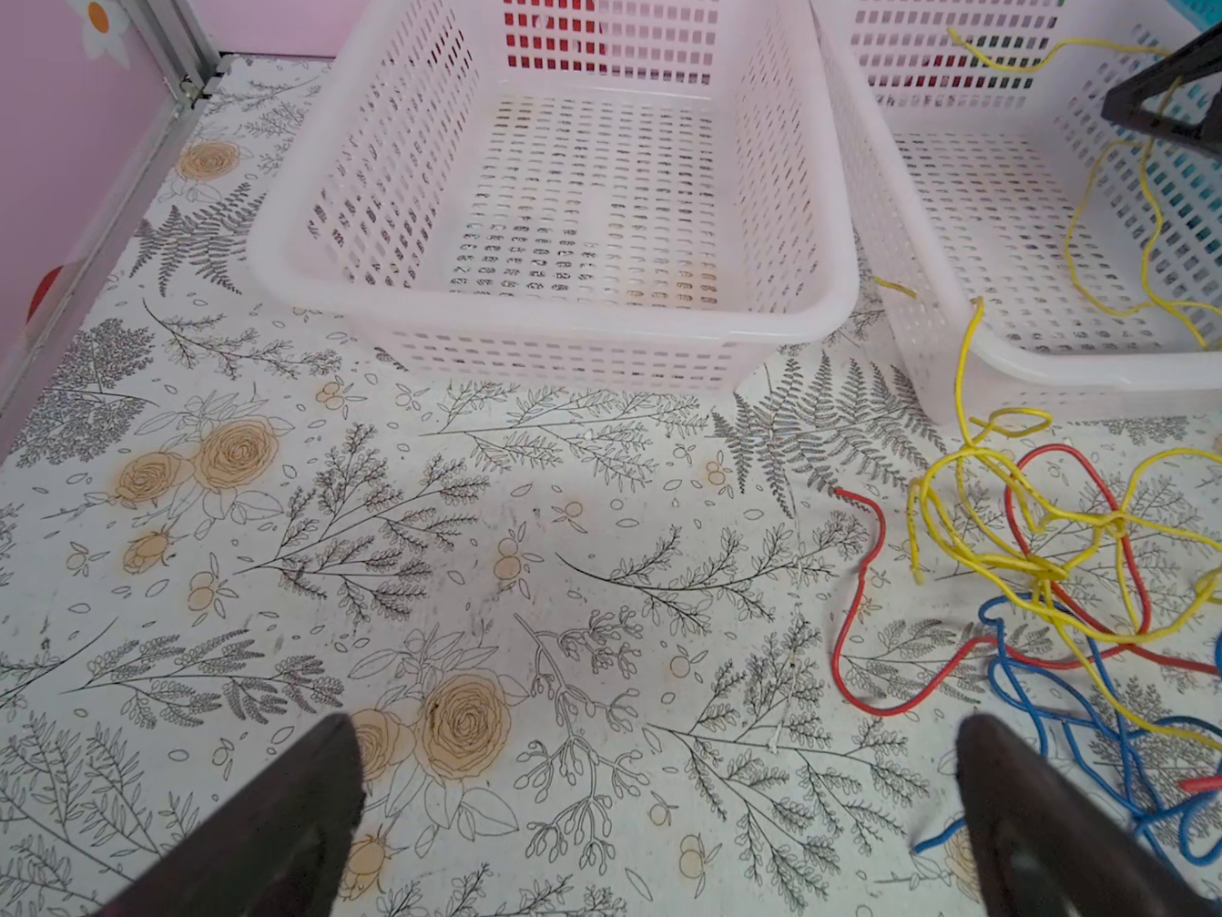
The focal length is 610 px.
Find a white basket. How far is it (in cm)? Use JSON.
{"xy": [565, 140], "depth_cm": 46.6}
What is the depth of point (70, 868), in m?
0.229
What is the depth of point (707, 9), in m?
0.465
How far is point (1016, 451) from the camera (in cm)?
35.4
